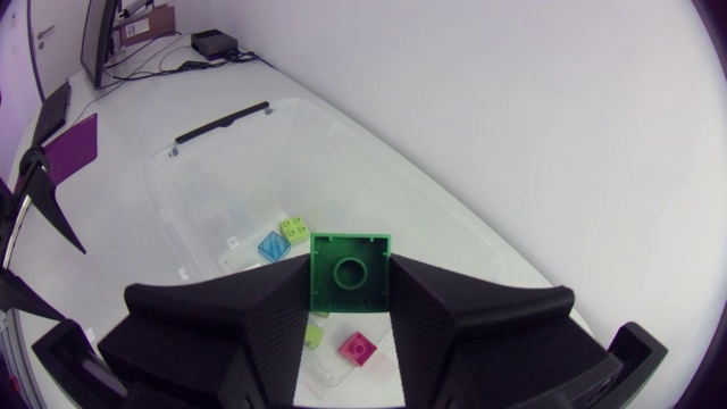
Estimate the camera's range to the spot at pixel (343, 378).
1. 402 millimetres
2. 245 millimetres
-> 2
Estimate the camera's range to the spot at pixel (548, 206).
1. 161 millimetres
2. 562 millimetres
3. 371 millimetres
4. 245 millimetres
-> 3
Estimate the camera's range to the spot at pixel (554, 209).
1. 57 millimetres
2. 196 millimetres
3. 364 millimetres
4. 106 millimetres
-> 3
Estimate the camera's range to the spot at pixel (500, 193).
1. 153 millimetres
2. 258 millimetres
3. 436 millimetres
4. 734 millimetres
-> 3
